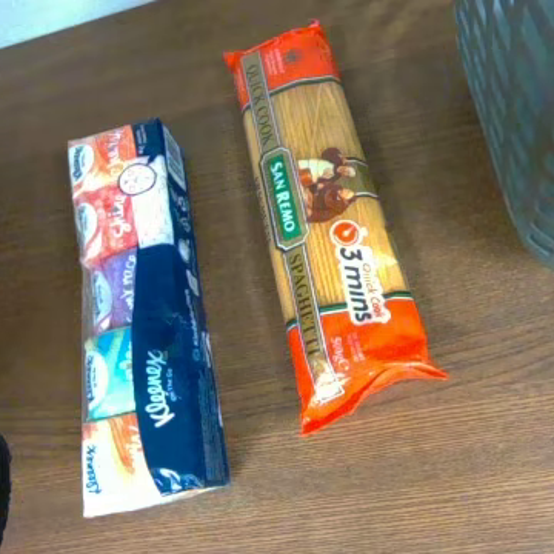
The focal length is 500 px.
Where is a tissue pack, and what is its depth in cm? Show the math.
Position in the image: (143, 308)
Opposite edges: (84, 324), (203, 307)
Size in the image = √((203 − 84)² + (324 − 307)²) = 120 px
Physical size ≈ 7.6 cm
Depth = focal length × physical size / size in the image = 500 × 7.6 / 120 = 31.7 cm
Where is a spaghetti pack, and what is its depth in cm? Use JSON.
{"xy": [328, 216], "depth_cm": 33.4}
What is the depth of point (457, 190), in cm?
36.0
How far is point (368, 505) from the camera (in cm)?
30.6
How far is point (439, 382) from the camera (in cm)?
32.0
